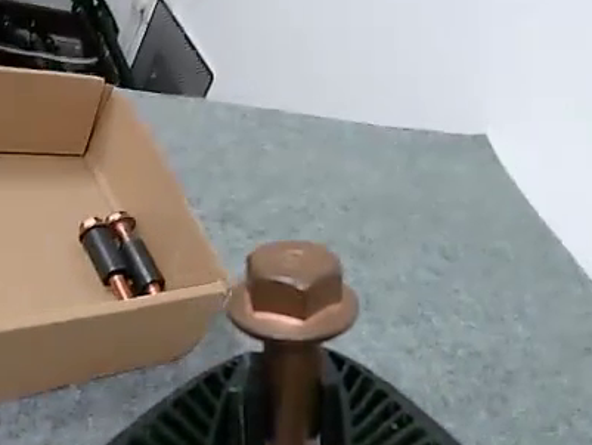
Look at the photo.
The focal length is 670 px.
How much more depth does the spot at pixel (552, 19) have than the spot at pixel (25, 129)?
roughly 274 millimetres

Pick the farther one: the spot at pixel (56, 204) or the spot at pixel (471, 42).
the spot at pixel (471, 42)

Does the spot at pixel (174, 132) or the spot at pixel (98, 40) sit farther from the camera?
the spot at pixel (98, 40)

